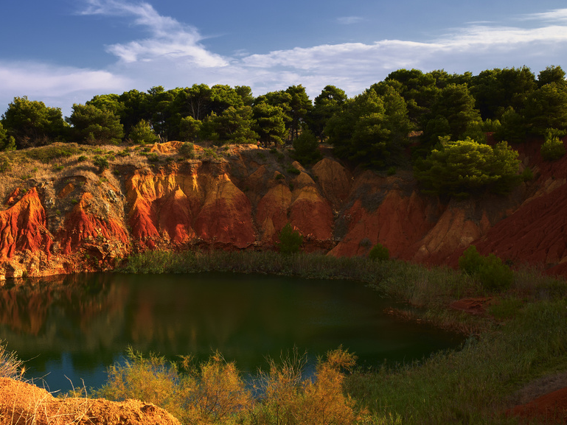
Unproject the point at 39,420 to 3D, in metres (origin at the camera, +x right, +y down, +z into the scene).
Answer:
(-1.96, 1.68, 3.85)

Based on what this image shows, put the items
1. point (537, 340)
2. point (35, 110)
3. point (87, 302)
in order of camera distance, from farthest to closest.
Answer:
point (35, 110) > point (87, 302) > point (537, 340)

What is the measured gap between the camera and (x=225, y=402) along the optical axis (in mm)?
9783

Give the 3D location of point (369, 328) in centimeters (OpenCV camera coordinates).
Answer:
(296, 425, 1936)

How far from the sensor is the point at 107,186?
3491cm

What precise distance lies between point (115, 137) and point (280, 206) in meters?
19.6

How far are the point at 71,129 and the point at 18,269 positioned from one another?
2073 cm

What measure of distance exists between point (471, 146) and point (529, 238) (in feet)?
23.8

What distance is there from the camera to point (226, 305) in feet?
74.4

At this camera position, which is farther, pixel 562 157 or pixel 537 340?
pixel 562 157

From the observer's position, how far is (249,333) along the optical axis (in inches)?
720

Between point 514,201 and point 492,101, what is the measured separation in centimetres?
1428

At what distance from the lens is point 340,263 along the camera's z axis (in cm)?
3085

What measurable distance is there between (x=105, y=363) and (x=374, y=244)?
2218 cm

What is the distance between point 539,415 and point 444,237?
75.2 ft

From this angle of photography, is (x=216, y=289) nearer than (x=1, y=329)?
No

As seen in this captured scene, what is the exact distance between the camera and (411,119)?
4650 cm

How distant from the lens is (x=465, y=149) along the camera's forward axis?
32.9 m

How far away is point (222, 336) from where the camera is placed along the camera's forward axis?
17.7 m

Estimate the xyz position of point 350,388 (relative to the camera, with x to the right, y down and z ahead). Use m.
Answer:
(1.51, 4.24, 12.71)

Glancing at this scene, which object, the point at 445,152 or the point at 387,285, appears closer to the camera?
the point at 387,285

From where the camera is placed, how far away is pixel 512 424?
30.4 ft

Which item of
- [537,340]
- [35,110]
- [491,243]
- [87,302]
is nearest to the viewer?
[537,340]
